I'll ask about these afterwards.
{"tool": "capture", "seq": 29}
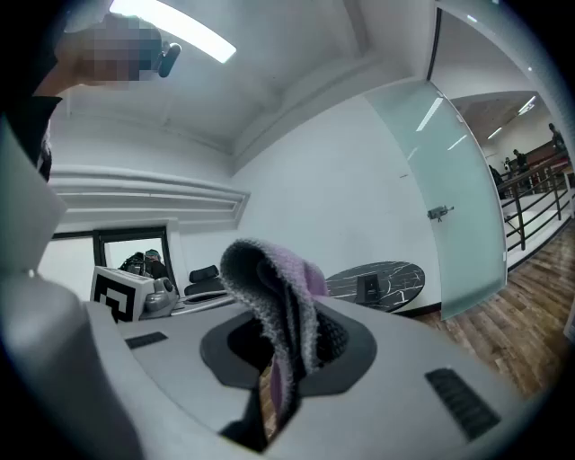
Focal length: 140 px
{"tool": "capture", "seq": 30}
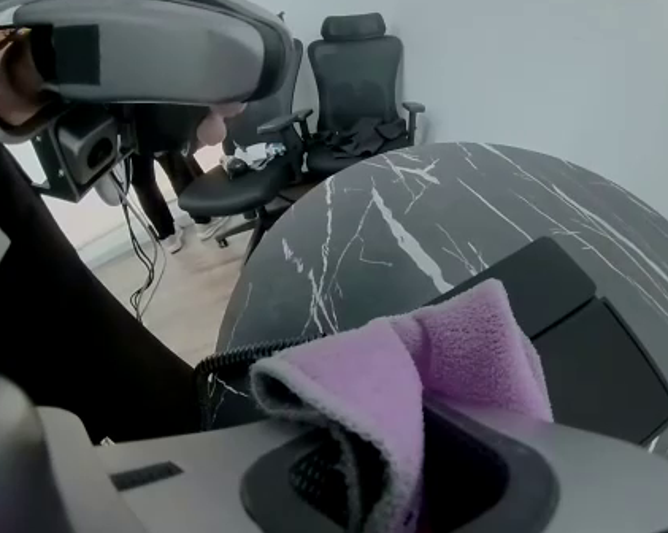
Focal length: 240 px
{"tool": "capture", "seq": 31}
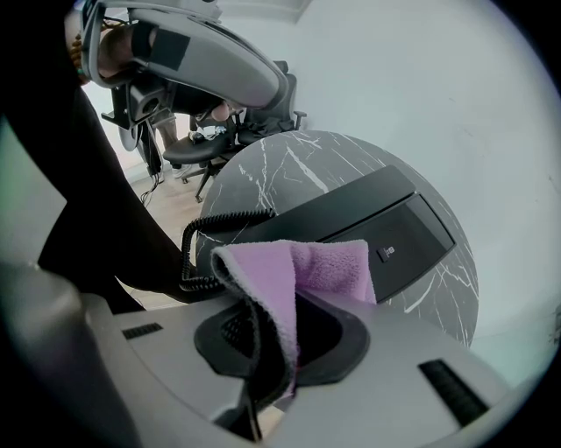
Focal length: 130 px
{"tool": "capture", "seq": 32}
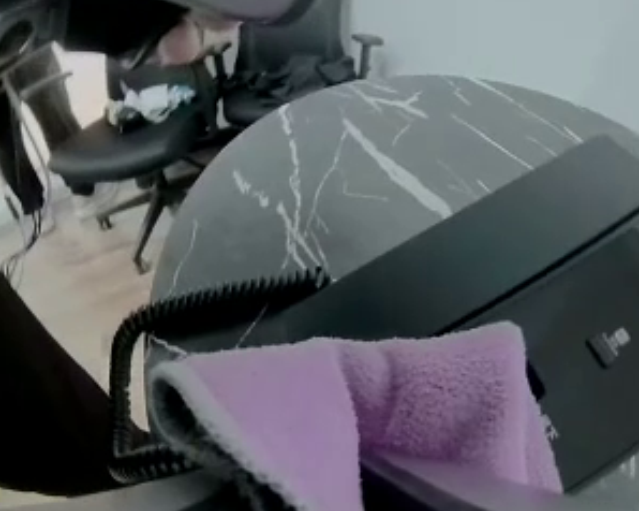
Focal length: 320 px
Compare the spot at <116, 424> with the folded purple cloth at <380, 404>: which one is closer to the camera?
the folded purple cloth at <380, 404>

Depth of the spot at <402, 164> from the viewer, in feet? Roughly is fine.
1 ft

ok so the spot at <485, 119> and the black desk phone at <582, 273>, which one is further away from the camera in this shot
the spot at <485, 119>

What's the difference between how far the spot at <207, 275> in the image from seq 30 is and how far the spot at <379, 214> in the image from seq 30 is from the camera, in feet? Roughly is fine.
3 ft

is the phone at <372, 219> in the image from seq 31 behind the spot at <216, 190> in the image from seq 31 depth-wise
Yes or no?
no

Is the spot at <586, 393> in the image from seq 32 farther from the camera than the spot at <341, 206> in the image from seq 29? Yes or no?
no

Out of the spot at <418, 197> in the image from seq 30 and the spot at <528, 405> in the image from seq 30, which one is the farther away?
the spot at <418, 197> in the image from seq 30

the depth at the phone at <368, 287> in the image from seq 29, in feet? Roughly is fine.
2 ft

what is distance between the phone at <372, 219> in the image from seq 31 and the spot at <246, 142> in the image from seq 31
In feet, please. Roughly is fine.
4 ft

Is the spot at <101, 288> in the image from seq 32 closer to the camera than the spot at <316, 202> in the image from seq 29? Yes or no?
yes

